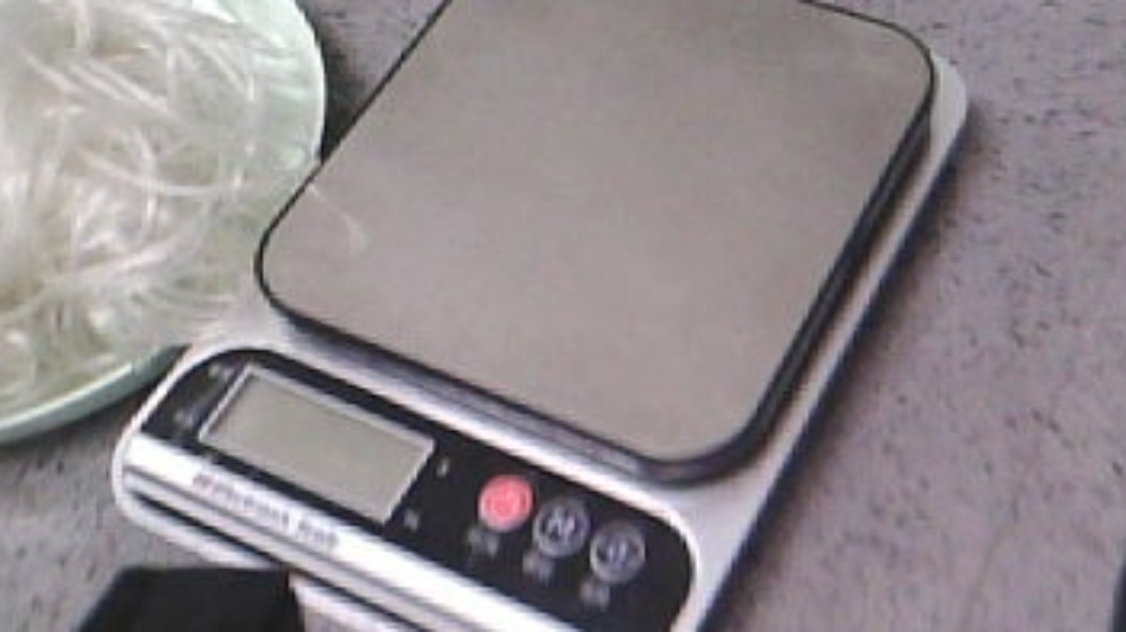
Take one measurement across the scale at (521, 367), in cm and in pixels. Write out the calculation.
True size ~ 13.9 cm
Opposite edges: (320, 173), (807, 426)
Apparent size = sqrt((807 - 320)**2 + (426 - 173)**2) = 549 px
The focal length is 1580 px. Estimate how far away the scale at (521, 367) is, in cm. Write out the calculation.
Distance from the camera = focal length * true size / apparent size = 1580 * 13.9 / 549 = 40.0 cm
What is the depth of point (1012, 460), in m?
0.380
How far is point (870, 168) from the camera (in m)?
0.390
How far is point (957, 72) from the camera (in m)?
0.456
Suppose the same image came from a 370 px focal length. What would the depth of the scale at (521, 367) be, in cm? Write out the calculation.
Distance from the camera = focal length * true size / apparent size = 370 * 13.9 / 549 = 9.4 cm
